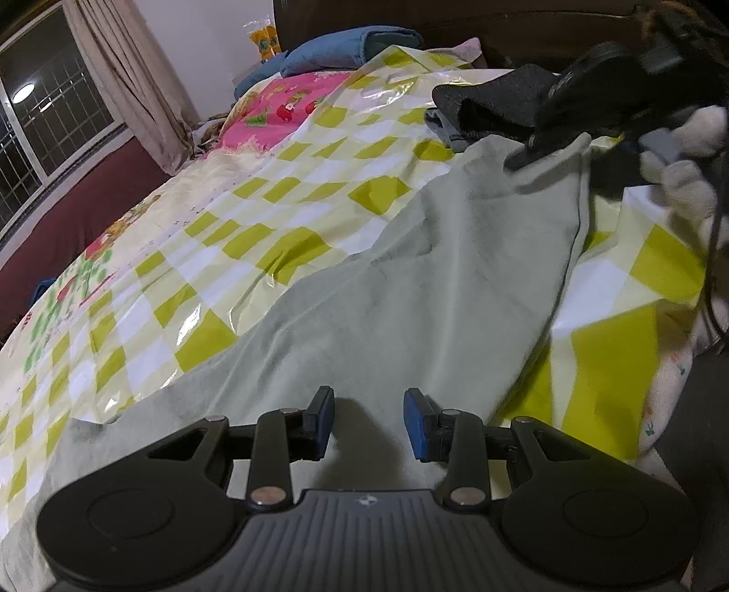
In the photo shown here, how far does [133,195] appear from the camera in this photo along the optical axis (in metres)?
1.595

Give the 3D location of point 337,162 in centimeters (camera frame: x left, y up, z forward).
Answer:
(4.1, 22.2, 46.0)

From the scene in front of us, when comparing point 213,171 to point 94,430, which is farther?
point 213,171

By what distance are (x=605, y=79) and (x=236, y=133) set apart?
2.913ft

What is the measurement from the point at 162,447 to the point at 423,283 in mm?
173

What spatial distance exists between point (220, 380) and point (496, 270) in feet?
0.646

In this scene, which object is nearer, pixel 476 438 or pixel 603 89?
pixel 476 438

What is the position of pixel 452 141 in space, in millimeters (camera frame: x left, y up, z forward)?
(-101, 202, 351)

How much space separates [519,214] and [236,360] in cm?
22.9

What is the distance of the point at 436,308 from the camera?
19.7 cm

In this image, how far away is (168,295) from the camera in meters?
0.351

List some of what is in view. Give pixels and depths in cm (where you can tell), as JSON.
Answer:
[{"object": "pink cover", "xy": [283, 109], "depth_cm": 69.1}, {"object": "checked yellow sheet", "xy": [255, 218], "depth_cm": 42.3}, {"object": "stuffed toy", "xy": [690, 186]}]

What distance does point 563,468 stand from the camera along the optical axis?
0.202ft

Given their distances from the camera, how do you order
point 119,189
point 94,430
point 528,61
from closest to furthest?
point 94,430 → point 528,61 → point 119,189

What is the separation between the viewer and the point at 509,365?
0.156 meters

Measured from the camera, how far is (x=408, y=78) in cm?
54.9

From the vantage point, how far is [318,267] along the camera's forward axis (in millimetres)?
265

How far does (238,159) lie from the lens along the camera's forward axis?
0.682m
